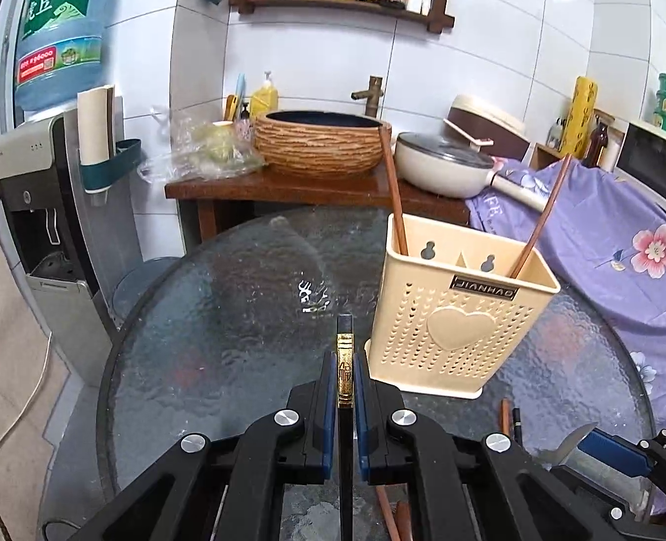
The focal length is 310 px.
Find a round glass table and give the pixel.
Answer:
(228, 305)

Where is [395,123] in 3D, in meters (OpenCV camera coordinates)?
(0.225, -0.549, 1.021)

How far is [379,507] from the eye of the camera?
18.7 cm

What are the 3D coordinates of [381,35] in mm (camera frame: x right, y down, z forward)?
(159, -827, 823)

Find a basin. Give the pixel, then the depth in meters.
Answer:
[321, 143], 0.664 meters

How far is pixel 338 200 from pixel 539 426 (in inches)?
24.06

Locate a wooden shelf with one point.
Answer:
(342, 4)

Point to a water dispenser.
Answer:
[45,195]

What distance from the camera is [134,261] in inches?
32.35

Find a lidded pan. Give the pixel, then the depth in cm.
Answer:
[442,166], 67.9 cm

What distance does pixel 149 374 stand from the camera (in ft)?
0.87

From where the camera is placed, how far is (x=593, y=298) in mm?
532

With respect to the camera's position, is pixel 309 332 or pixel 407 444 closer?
pixel 407 444

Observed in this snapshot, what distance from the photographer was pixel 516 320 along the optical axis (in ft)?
0.69

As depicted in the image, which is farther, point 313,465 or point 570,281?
point 570,281

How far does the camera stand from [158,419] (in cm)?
22.8

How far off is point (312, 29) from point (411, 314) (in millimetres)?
1063

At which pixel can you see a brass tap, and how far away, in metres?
(369,94), 0.869 metres

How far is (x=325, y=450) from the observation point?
7.1 centimetres

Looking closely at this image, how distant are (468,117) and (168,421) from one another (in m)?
1.03

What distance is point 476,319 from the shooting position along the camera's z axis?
21.4cm

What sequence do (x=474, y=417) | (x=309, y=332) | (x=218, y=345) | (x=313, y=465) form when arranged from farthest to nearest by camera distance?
(x=309, y=332) > (x=218, y=345) > (x=474, y=417) > (x=313, y=465)

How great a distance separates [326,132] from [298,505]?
0.68 metres
